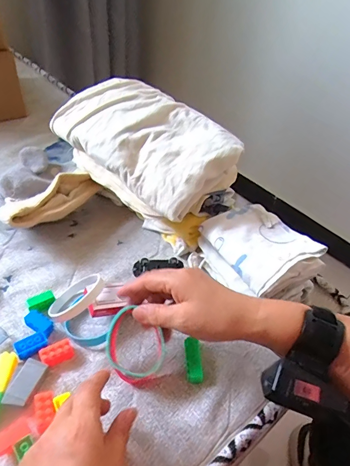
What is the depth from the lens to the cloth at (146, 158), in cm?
52.7
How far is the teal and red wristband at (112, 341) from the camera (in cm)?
40.0
